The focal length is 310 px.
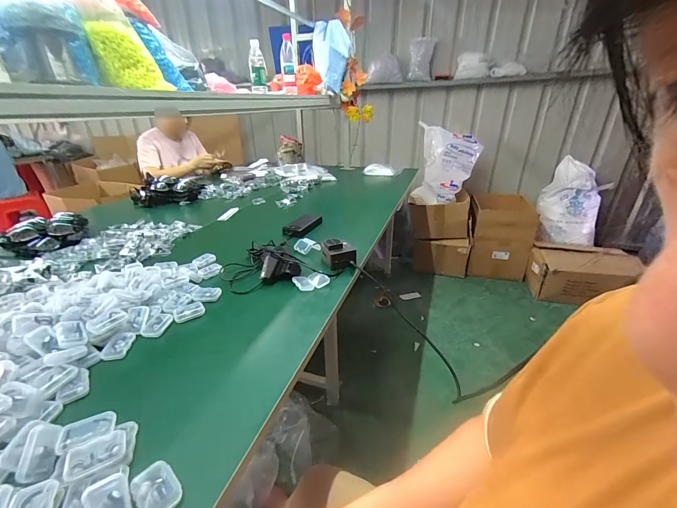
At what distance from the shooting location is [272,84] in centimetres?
131.8

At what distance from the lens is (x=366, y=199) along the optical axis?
1.729 meters

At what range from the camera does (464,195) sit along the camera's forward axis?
2.167 metres

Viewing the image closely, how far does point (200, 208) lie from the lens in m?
1.320

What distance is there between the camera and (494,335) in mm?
1563

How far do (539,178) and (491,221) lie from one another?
0.517m

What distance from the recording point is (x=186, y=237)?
0.984 m

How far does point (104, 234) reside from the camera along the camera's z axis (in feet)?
3.057

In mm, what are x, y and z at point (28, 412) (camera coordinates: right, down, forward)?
(-406, 208, 405)

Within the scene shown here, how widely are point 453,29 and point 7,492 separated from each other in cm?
244.3

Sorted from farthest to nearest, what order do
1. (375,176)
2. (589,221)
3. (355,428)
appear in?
(589,221) → (375,176) → (355,428)

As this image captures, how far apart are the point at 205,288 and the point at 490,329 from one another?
4.760 feet

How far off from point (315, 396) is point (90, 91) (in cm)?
111.4

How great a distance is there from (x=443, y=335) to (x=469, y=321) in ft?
0.645

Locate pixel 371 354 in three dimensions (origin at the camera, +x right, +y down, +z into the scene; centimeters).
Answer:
(15.3, 46.7, 144.3)

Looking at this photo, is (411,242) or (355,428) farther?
(411,242)

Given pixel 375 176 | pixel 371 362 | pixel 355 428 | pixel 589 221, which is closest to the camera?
pixel 355 428

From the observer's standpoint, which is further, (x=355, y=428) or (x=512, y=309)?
(x=512, y=309)

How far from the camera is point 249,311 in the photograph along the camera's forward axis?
651 mm

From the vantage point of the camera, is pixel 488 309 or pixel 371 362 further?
pixel 488 309

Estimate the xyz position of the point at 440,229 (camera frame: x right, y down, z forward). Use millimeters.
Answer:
(665, -162, 2006)

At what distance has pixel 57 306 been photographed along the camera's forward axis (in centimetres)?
53.7

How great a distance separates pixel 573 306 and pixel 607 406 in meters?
1.940
